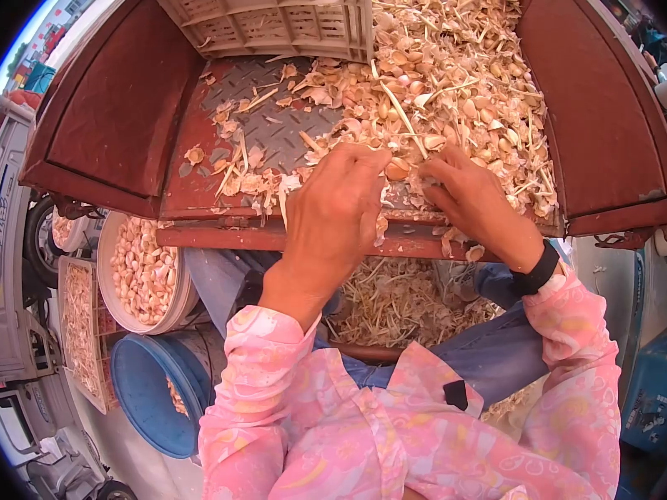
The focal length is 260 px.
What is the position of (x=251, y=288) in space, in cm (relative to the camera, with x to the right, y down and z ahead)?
(-8.0, 3.7, 23.7)

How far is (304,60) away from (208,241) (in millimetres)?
316

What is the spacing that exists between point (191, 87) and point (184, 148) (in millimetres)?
124

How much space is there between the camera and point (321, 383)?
0.323m

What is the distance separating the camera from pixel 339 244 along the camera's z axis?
17.8 centimetres

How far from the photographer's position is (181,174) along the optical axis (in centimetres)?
31.9

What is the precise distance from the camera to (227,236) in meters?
0.308

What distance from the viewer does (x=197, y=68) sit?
31.9cm

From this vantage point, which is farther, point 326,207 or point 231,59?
point 231,59

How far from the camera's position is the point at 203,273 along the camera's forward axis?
0.336 metres

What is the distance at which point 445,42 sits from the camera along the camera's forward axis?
257mm

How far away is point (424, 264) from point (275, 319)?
1.802 ft

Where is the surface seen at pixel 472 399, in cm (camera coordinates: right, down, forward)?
(19.7, 21.3, 28.0)

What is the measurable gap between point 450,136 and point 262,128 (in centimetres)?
25.3

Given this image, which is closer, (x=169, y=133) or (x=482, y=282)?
(x=169, y=133)

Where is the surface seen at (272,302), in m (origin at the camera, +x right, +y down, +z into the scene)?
(-0.049, 0.042, 0.200)

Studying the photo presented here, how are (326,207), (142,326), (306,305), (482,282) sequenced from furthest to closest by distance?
1. (482,282)
2. (142,326)
3. (306,305)
4. (326,207)

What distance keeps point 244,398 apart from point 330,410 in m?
0.136

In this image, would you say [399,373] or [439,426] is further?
[399,373]

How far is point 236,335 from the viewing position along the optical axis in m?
0.206

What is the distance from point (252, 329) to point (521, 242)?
0.866ft

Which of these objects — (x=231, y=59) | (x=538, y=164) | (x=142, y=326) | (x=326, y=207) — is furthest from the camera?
(x=142, y=326)

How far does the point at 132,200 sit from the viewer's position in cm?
25.7
